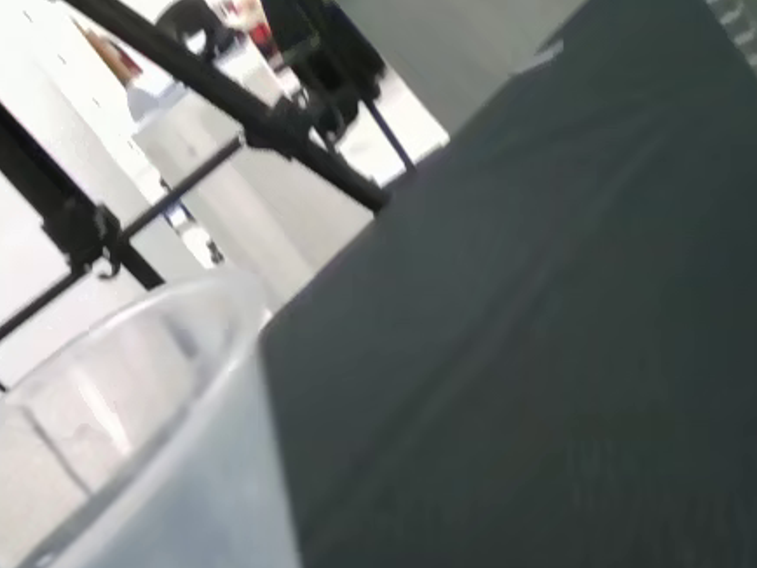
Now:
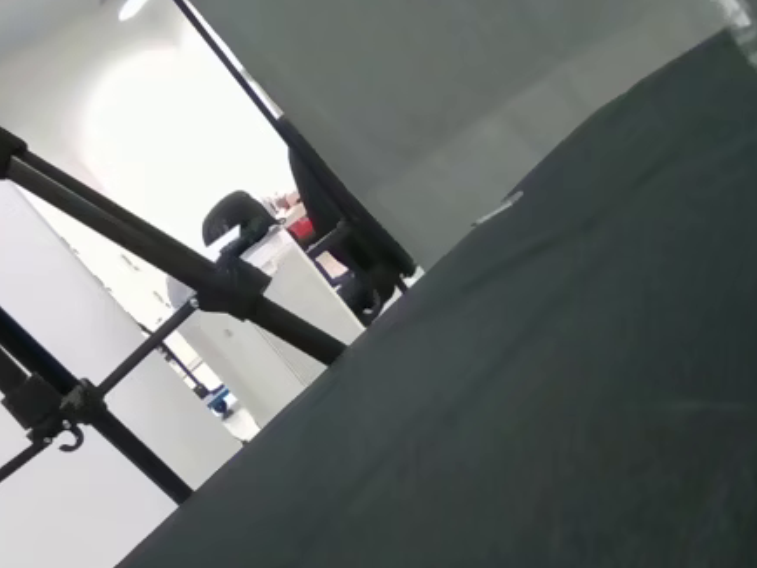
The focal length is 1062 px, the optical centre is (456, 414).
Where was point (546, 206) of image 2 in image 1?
[599, 66]
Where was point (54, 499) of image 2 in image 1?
hidden
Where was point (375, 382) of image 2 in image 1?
[445, 238]
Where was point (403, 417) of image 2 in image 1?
[494, 279]
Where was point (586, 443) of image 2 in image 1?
[721, 327]
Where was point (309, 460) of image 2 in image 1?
[392, 313]
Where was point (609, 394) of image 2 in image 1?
[734, 282]
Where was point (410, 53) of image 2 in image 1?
out of view
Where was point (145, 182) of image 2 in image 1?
out of view
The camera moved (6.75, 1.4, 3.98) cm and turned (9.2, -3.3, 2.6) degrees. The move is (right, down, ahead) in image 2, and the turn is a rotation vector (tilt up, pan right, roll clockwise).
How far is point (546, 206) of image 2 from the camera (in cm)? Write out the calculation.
Match in image 1: (599, 66)
Lens distortion: small
Corrected for the turn = (599, 66) rotated by (-9.2, 3.3, -2.6) degrees = (643, 237)
Shift in x = 643 - 546 = 97 px
Pixels from centre = 643 - 456 = 187 px
Depth = (focal length × move right - pixels from centre × move ahead) / shift = (1062 × 6.75 - 187 × 3.98) / 97 = (7168.5 - 744.26) / 97 = 6424.24 / 97 = 66.2 cm
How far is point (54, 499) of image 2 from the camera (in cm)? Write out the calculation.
Match in image 1: hidden, so can't triangulate
Depth by eye ≈ 212.1 cm
